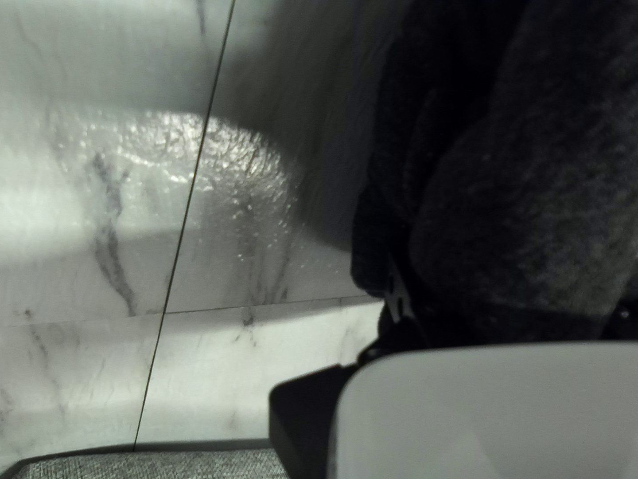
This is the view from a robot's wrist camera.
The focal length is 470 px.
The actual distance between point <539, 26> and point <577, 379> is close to 6.2 cm.
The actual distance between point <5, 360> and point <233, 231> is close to 9.6 cm.
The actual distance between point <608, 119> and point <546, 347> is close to 4.0 cm.
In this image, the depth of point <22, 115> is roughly 11.6 cm.
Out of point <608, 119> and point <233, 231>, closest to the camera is point <608, 119>.
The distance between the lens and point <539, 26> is 8.9 cm.
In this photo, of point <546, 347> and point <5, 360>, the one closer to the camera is point <546, 347>.
